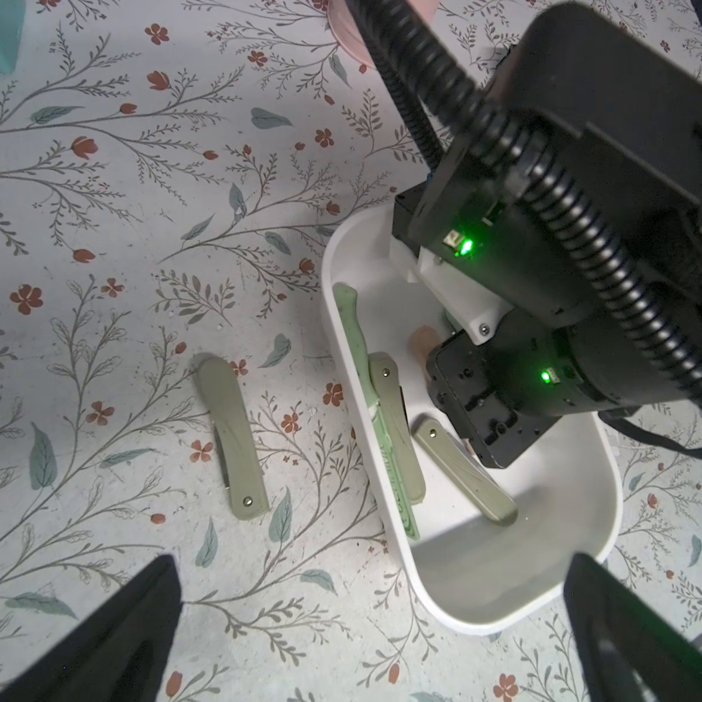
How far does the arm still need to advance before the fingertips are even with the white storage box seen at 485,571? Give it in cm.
About 11.5 cm

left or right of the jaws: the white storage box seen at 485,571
Right

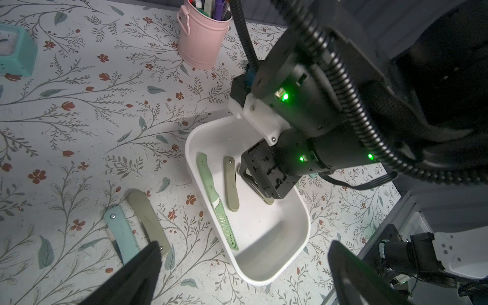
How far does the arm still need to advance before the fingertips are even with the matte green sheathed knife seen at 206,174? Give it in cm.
About 20.8 cm

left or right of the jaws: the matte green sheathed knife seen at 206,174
Left

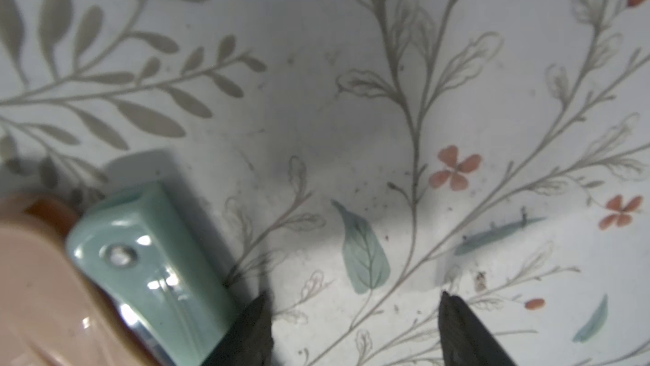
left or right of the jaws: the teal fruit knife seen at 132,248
Left

